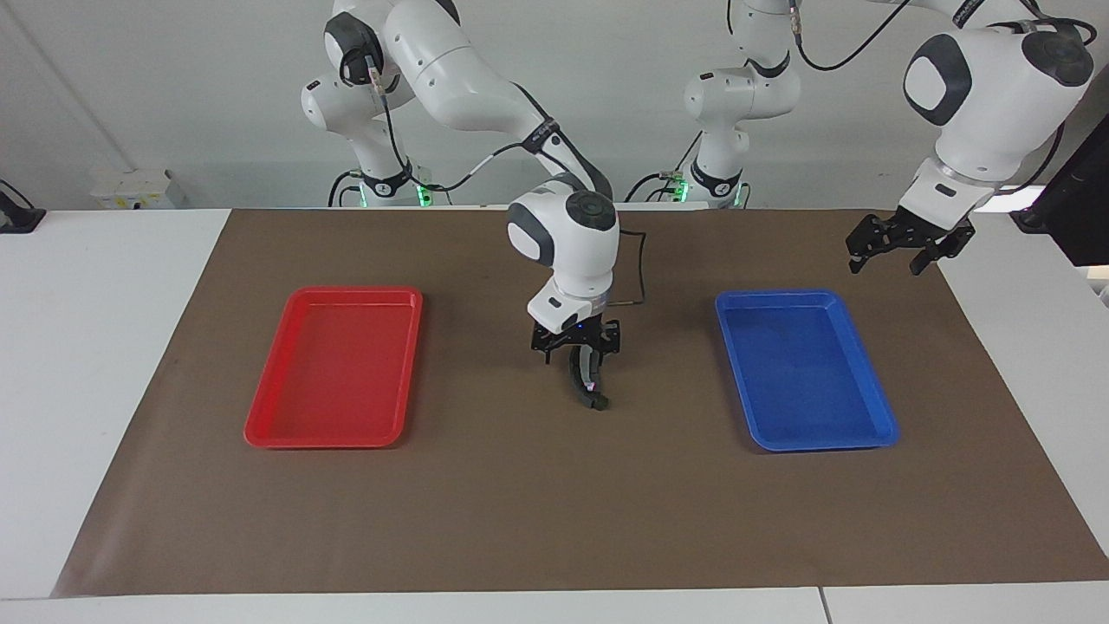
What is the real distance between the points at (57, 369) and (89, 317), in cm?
11.4
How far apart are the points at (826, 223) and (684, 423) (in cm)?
64.2
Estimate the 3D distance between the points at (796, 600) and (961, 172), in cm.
61.7
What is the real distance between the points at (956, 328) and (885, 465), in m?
0.381
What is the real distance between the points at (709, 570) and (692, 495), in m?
0.114
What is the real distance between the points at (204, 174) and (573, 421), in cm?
171.3
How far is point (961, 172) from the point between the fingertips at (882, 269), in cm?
21.7
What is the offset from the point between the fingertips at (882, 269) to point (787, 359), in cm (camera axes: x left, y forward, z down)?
5.0, 21.6, 15.4
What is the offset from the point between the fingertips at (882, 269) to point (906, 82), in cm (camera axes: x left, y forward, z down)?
6.5, -15.3, -21.6
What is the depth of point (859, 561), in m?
0.816
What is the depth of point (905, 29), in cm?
156.8
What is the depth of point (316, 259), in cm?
114.4
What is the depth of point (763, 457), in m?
0.907
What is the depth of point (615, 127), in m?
1.805
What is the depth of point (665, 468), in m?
0.896
